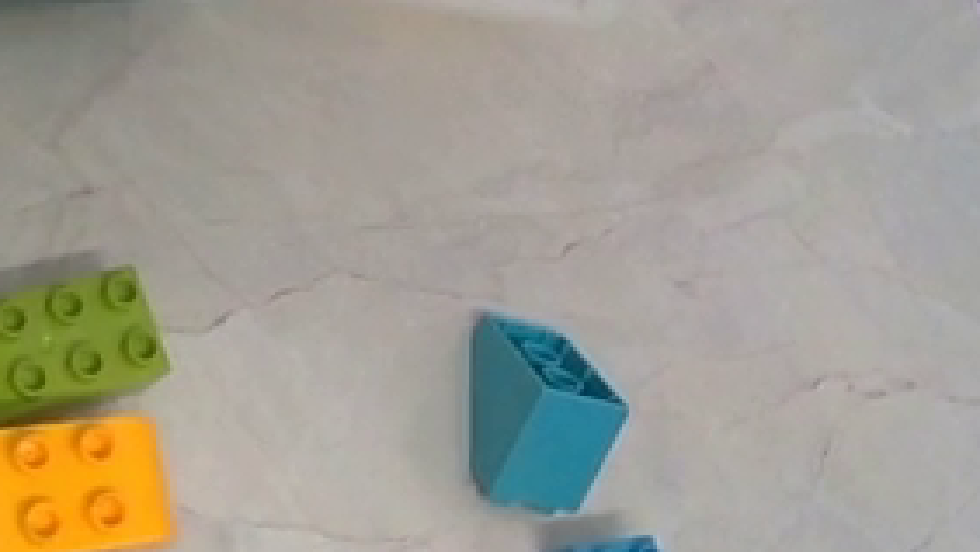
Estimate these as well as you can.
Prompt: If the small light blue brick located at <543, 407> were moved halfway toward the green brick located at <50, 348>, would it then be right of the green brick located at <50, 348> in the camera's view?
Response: Yes

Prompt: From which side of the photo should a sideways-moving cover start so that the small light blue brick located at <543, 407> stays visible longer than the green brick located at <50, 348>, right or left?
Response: Left

